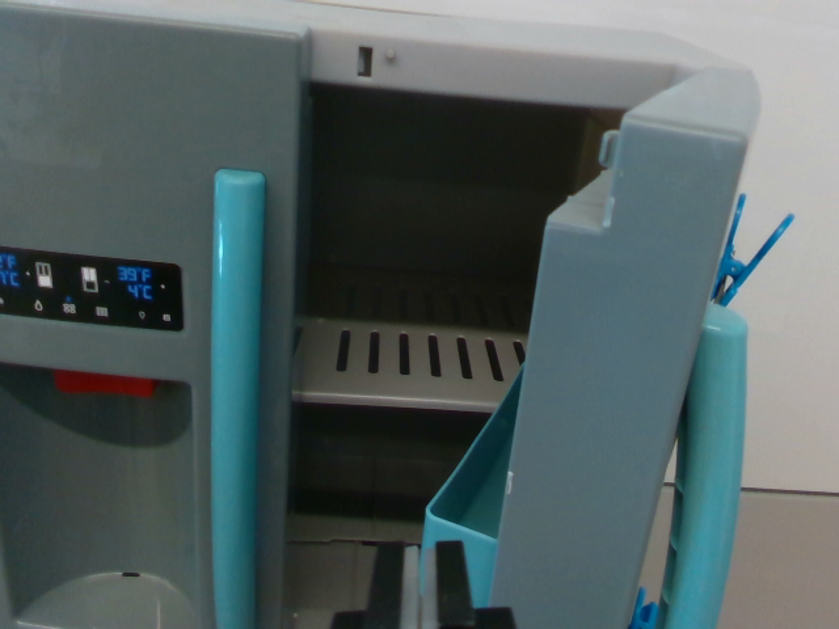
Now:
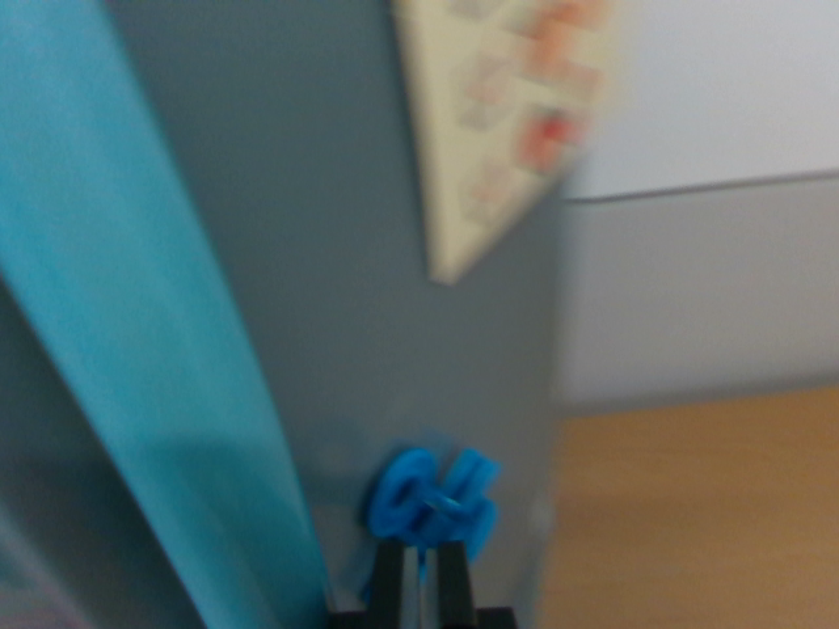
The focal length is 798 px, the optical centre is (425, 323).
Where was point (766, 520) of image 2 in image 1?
out of view
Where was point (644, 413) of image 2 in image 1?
out of view
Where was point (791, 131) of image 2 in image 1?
[790, 466]
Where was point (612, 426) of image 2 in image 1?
out of view
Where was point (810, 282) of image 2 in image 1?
[806, 590]
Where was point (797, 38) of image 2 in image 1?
[795, 403]
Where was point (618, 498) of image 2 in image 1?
out of view
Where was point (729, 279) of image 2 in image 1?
[742, 575]
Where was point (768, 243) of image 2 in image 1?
[773, 550]
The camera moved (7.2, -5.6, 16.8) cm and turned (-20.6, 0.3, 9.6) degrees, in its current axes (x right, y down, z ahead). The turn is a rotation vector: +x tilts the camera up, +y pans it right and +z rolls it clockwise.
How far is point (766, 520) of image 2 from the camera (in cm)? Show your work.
Same point in image 1: out of view, so can't triangulate
Estimated depth ≈ 52.0 cm
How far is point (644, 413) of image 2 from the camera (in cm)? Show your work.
Same point in image 1: out of view, so can't triangulate
Estimated depth ≈ 59.0 cm
